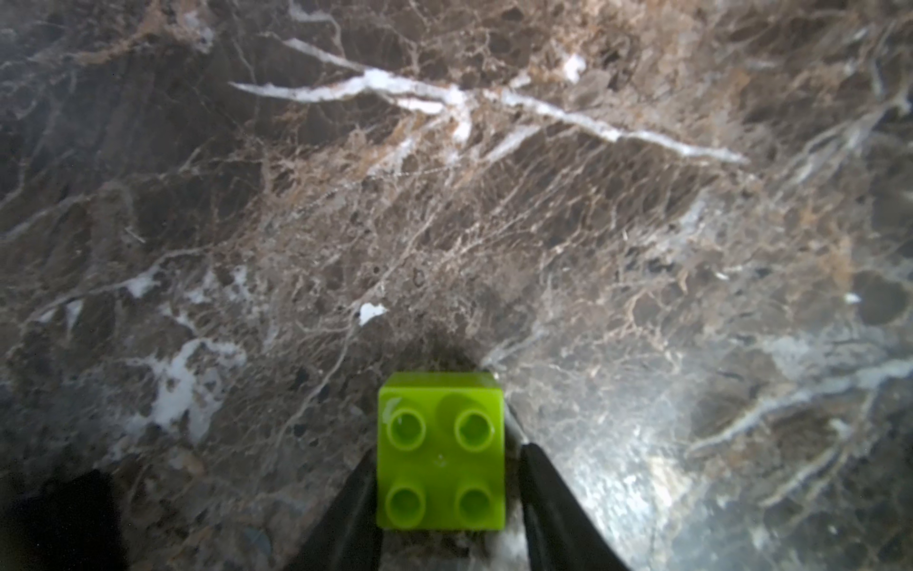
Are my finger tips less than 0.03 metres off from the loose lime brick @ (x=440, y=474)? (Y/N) Y
